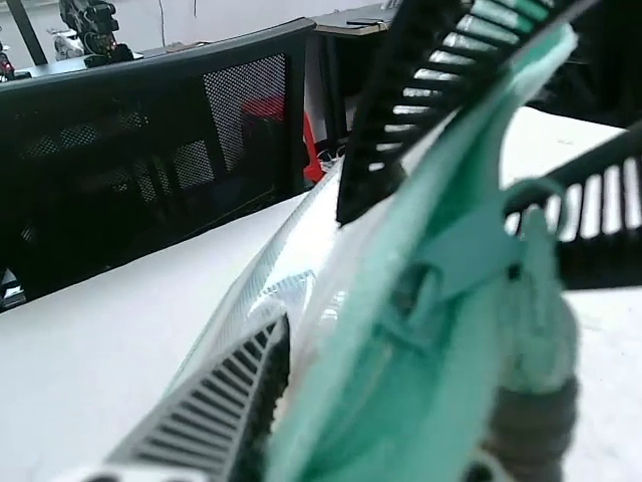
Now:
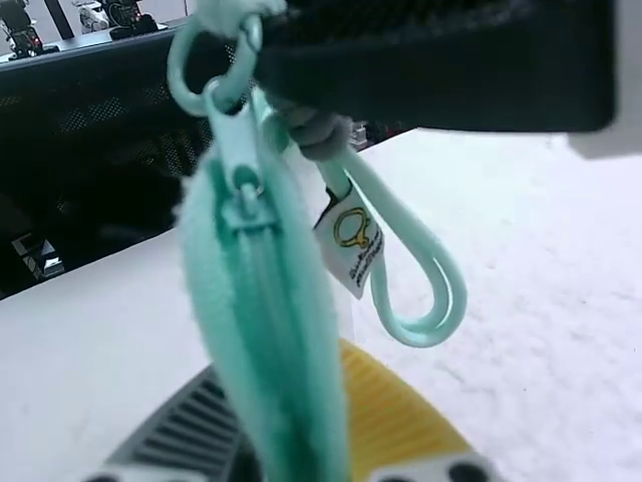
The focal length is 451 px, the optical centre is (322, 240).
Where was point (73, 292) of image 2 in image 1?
[36, 322]
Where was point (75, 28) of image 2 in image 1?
[49, 55]
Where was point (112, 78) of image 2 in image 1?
[89, 105]
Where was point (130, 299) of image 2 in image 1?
[98, 330]
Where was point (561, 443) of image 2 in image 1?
out of view
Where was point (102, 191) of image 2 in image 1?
[71, 218]
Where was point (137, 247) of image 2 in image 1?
[107, 275]
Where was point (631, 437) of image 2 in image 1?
out of view
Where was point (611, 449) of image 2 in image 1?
out of view
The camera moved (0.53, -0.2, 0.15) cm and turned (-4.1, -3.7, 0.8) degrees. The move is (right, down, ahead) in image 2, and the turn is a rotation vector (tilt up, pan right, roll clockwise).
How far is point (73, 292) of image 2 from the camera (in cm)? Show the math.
Match in image 1: (36, 322)
Lens distortion: small
With the camera's turn undone = (36, 322) rotated by (4.1, 3.7, -0.8) degrees = (79, 290)
Shift in x = 79 - 73 = 6 px, too small to triangulate
Depth by eye ≈ 44.6 cm
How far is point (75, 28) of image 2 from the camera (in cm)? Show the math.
Match in image 1: (49, 55)
Lens distortion: small
With the camera's turn undone = (49, 55) rotated by (4.1, 3.7, -0.8) degrees = (77, 27)
Shift in x = 77 - 75 = 2 px, too small to triangulate
Depth by eye ≈ 134.8 cm
